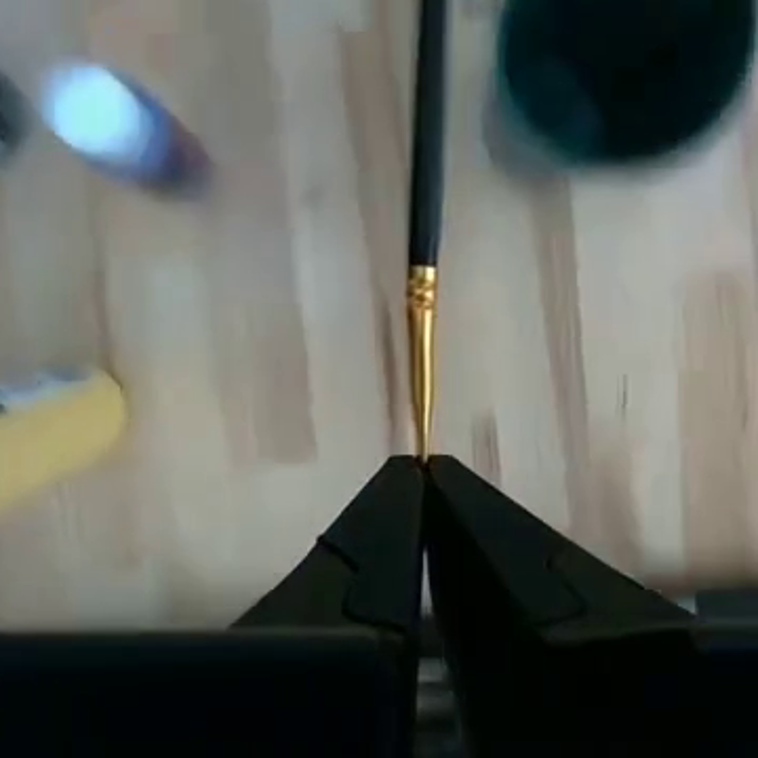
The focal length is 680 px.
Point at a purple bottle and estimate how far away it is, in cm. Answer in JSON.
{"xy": [110, 123], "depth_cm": 22.1}
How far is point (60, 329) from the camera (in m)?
0.33
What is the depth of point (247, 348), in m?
0.33
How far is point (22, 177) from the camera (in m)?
0.32
